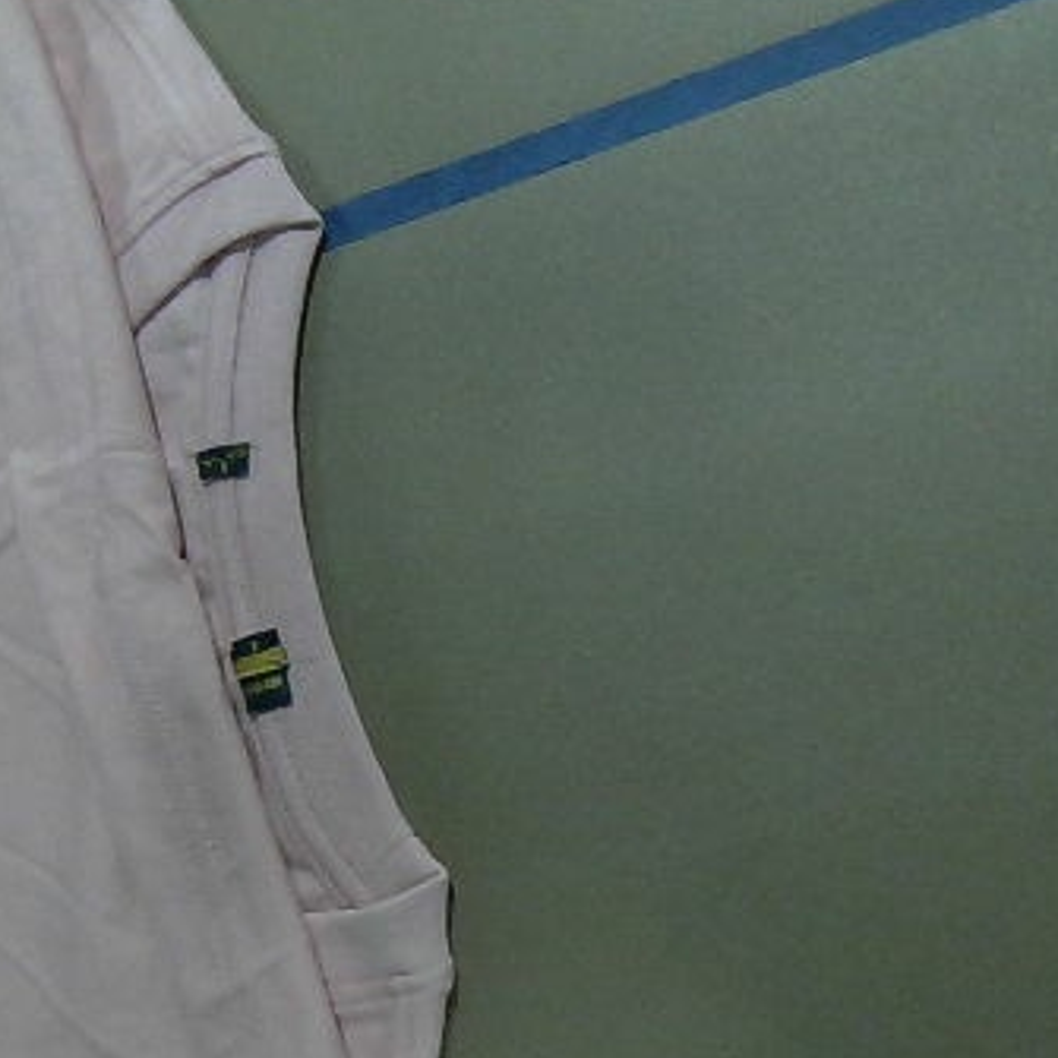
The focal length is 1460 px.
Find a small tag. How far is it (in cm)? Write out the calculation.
Position in the image: (257, 655)
Endpoints: (252, 634), (277, 709)
Apparent size = √((277 - 252)² + (709 - 634)²) = 79 px
Physical size ≈ 1.8 cm
Distance = focal length × physical size / apparent size = 1460 × 1.8 / 79 = 33.3 cm
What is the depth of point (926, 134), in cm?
30.7
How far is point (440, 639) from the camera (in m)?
0.323
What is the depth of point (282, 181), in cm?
33.7
